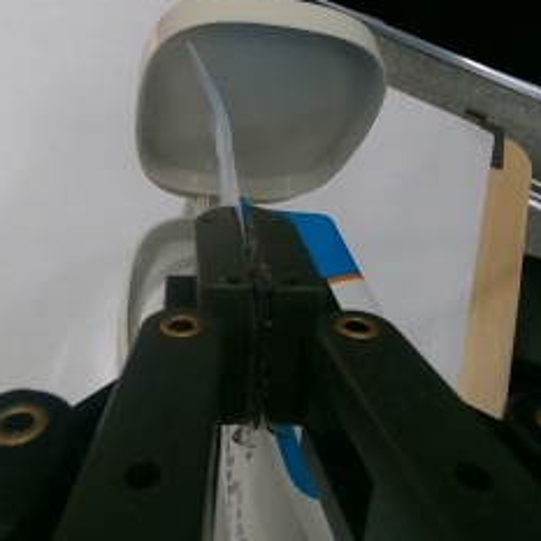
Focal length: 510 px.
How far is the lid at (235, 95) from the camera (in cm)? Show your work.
Actual size: about 7.2 cm
Edge pixels: (139, 87), (377, 109)
Apparent size = sqrt((377 - 139)^2 + (109 - 87)^2) = 239 px
Distance from the camera = focal length * actual size / apparent size = 510 * 7.2 / 239 = 15.4 cm
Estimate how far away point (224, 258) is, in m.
0.095
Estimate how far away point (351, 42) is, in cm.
13.0
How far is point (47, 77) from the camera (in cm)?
34.2
